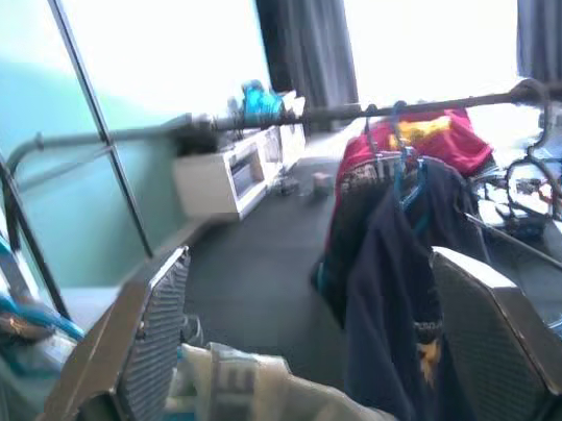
Compute the depth of the surface at (162, 351) in camera coordinates. Answer in a sentence. -> Along the camera's viewing axis, the surface at (162, 351) is 8.7 cm out.
How far into the scene is the surface at (393, 191), counting from the camera? Answer in a sentence. -> The z-distance from the camera to the surface at (393, 191) is 55.6 cm.
From where this photo was taken, how far away is the surface at (465, 202)? Answer in a sentence. -> The distance between the lens and the surface at (465, 202) is 59.4 cm.
